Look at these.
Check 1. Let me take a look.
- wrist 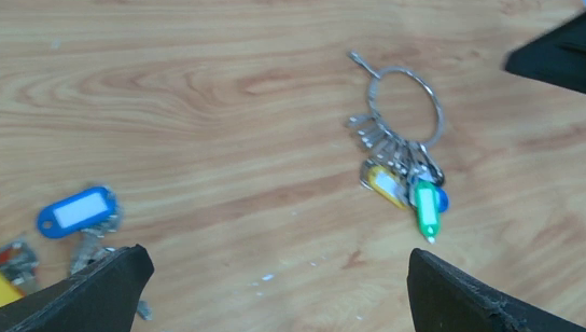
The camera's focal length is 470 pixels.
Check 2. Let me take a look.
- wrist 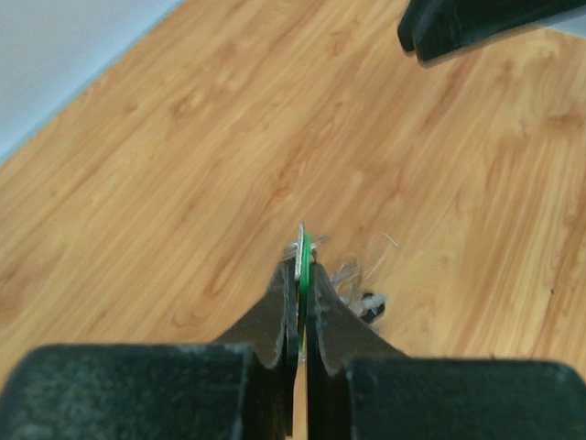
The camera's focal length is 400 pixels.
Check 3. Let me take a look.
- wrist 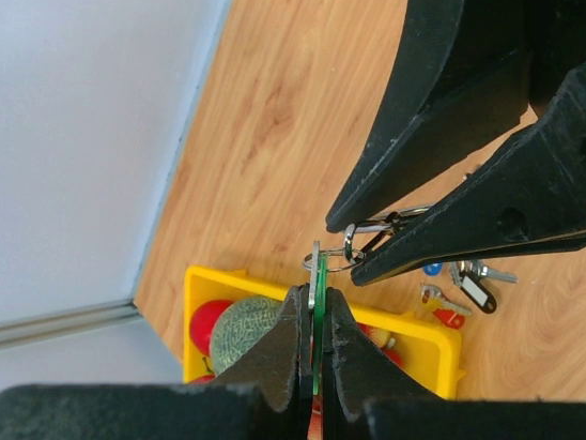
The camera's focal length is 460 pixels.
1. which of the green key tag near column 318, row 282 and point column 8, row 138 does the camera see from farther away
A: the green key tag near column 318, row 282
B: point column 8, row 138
B: point column 8, row 138
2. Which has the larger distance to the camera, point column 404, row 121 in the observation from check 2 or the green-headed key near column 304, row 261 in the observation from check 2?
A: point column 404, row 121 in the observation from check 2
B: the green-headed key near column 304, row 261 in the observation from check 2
A: point column 404, row 121 in the observation from check 2
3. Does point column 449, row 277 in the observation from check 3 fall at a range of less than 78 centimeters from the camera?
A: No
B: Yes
B: Yes
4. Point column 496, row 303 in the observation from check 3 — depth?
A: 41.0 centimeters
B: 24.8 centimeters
A: 41.0 centimeters
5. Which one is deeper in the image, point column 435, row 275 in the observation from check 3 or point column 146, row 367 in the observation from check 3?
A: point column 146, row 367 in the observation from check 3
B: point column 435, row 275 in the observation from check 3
A: point column 146, row 367 in the observation from check 3
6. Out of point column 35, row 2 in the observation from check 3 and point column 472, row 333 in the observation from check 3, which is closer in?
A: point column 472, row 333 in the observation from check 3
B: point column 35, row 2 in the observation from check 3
A: point column 472, row 333 in the observation from check 3
